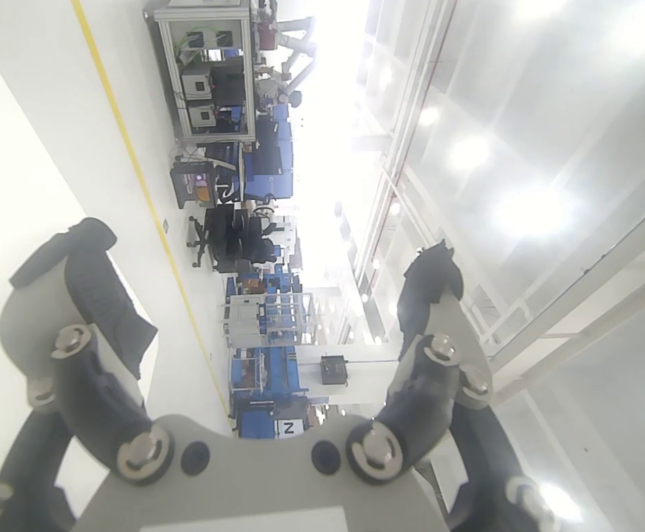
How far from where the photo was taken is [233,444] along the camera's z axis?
0.062 m

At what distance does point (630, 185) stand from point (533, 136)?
119.6cm

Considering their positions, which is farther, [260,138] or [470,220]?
[470,220]

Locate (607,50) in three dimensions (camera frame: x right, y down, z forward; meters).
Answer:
(2.843, -2.234, 3.517)

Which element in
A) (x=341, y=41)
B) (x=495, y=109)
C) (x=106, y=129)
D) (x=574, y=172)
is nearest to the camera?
(x=106, y=129)

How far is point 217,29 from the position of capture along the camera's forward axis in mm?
2484

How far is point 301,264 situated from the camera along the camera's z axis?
23.336 ft

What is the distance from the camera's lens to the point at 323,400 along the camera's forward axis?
663.3 cm

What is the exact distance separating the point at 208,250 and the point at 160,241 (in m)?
1.876

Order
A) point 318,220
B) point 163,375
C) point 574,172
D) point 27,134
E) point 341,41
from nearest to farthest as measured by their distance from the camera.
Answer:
point 27,134, point 163,375, point 574,172, point 341,41, point 318,220

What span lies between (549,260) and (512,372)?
1.846 m

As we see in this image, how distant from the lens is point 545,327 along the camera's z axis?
4383mm

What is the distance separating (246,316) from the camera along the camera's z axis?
18.846 feet

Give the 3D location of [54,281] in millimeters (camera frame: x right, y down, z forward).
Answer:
(-69, 4, 68)

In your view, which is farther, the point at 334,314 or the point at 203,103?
the point at 334,314

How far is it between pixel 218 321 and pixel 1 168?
5.150 metres

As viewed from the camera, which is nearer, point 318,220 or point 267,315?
point 267,315

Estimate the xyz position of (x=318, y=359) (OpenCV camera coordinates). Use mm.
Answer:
(-178, 1968, 6816)

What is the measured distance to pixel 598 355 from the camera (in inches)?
168.38

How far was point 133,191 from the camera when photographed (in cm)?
203.9

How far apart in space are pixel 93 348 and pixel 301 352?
6.964 meters

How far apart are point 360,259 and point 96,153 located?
6702mm

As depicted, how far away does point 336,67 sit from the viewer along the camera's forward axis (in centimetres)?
566.6
